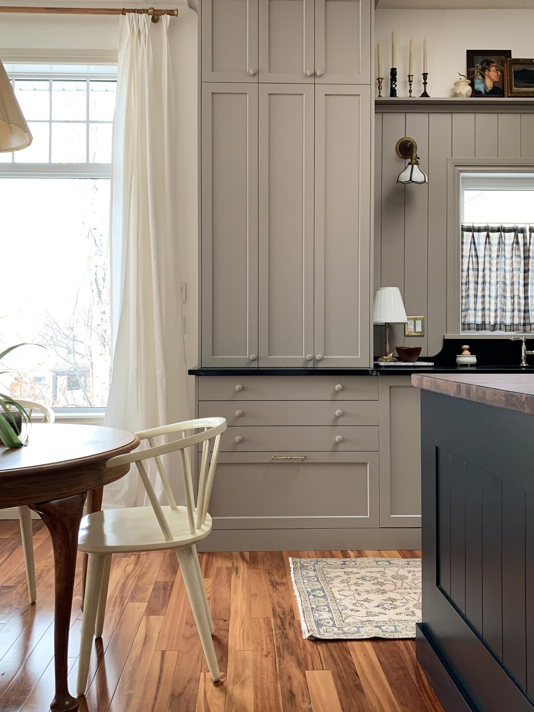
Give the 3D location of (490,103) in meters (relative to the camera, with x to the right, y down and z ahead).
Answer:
(1.32, -1.50, 3.52)

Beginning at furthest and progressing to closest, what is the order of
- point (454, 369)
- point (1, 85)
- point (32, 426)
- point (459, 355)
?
point (459, 355) → point (454, 369) → point (32, 426) → point (1, 85)

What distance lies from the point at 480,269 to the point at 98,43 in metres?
2.70

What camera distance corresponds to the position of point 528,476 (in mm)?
1239

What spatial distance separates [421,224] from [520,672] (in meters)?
2.76

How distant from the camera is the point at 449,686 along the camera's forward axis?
1.69 meters

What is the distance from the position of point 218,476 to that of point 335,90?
2.13m

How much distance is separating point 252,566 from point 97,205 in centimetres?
239

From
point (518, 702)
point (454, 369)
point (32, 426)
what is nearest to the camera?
point (518, 702)

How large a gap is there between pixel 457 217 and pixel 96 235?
7.37ft

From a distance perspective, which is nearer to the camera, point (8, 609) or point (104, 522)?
point (104, 522)

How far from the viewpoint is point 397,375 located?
3.15m

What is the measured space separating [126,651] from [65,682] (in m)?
0.44

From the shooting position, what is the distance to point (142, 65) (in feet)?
11.5

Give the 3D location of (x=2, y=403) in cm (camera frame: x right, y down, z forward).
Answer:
(-81, 14, 187)

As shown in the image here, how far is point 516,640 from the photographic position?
1317 millimetres

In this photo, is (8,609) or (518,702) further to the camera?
(8,609)

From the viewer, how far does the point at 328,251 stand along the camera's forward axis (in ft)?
10.5

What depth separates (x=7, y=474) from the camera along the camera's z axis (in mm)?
1523

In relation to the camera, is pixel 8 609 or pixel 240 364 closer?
pixel 8 609

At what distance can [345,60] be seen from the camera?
10.4ft

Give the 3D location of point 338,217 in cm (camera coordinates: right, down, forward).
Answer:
(38, -74, 320)

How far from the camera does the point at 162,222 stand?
139 inches
